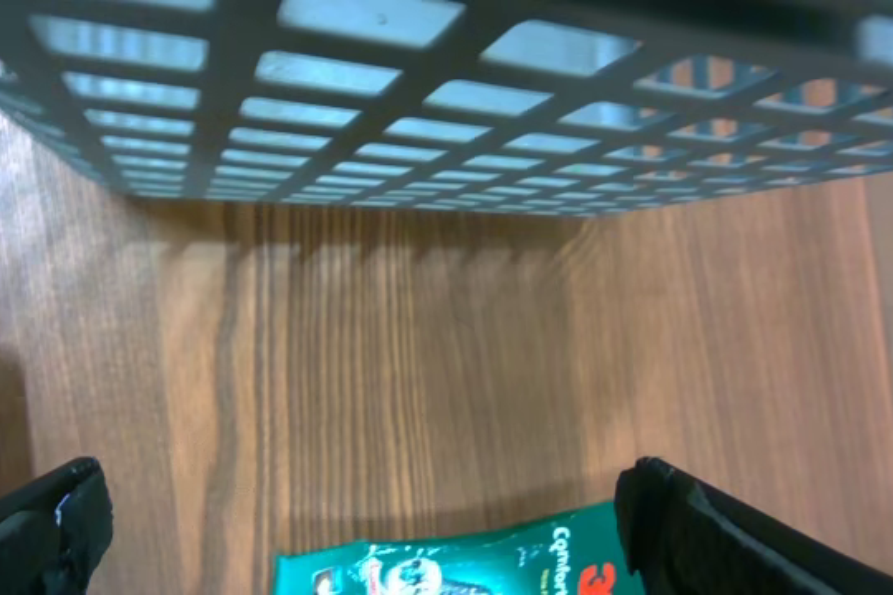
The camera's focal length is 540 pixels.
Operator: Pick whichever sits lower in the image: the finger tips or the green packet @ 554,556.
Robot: The green packet @ 554,556.
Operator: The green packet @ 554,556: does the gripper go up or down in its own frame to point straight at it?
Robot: Down.
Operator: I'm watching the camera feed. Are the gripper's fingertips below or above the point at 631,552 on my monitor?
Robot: Above.
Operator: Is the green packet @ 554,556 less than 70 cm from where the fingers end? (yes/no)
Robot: Yes.
